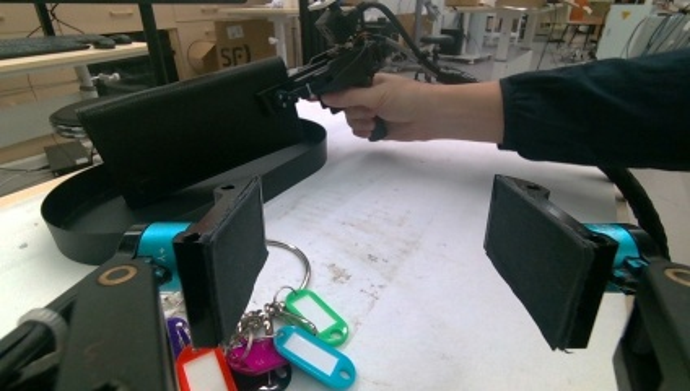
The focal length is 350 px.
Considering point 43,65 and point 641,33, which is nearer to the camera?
point 43,65

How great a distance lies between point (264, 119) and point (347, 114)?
92mm

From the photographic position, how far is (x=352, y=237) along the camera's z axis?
29.4cm

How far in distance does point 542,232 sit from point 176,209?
32.3cm

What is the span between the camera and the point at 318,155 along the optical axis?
395mm

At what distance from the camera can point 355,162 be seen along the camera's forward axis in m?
0.42

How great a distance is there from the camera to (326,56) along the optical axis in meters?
0.38

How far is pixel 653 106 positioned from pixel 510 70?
259.3 cm

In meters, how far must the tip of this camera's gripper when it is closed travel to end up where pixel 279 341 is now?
0.11

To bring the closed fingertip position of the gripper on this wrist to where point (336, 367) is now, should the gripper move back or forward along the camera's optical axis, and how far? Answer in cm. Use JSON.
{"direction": "forward", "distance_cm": 7.0}

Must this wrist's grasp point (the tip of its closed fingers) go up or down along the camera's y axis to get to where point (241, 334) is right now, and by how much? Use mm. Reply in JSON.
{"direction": "down", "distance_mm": 66}

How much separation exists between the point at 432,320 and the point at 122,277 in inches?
7.54

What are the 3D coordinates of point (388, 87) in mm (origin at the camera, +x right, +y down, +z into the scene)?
(45, -114, 371)

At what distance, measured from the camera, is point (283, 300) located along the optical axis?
0.769ft

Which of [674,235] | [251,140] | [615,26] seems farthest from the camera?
[615,26]

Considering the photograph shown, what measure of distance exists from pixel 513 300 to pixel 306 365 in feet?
0.47

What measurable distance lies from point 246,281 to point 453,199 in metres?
0.29

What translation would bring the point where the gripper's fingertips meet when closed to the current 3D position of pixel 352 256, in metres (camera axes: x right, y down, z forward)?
(-0.004, 0.039, 0.158)

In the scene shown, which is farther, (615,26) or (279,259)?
(615,26)

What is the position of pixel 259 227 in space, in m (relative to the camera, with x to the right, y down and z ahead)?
(-0.024, 0.009, 0.100)

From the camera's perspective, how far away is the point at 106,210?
0.33 metres

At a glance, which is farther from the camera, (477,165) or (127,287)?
(477,165)

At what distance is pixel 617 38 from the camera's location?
3.43m

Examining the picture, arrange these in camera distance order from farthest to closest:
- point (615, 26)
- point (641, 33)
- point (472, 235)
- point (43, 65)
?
point (615, 26) → point (641, 33) → point (43, 65) → point (472, 235)

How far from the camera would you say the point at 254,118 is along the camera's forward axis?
1.196 feet

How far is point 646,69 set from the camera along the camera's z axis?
30.4 centimetres

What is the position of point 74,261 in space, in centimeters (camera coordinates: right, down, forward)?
(-20.9, 5.1, 27.0)
